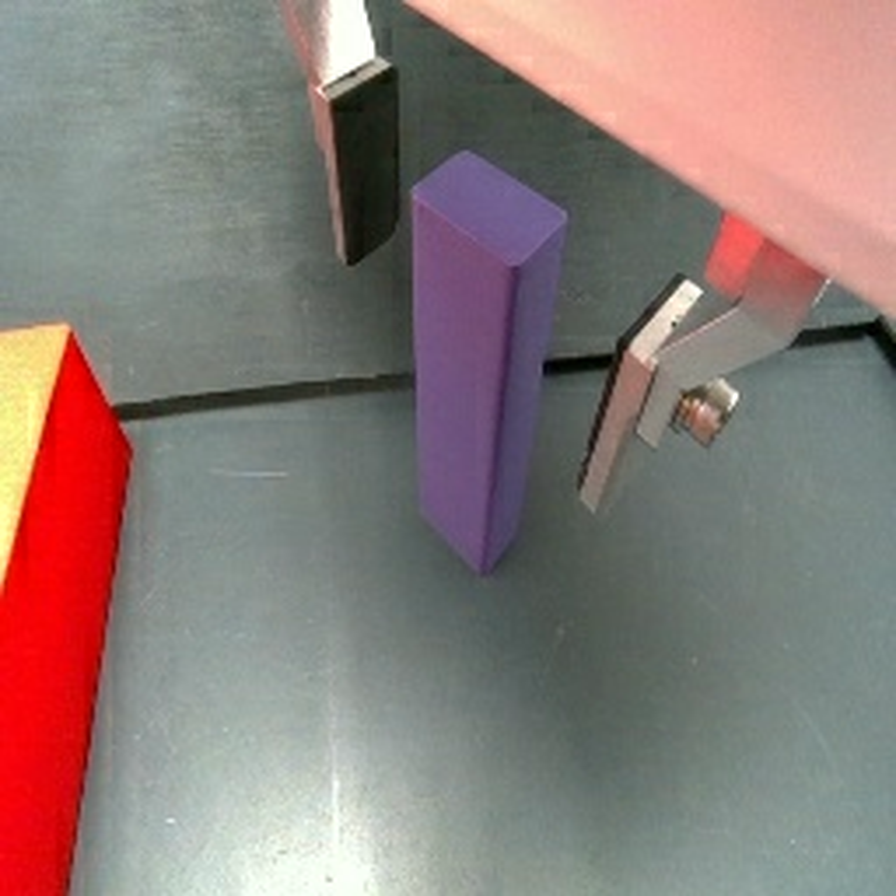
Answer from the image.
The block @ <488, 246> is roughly 3.4 centimeters across.
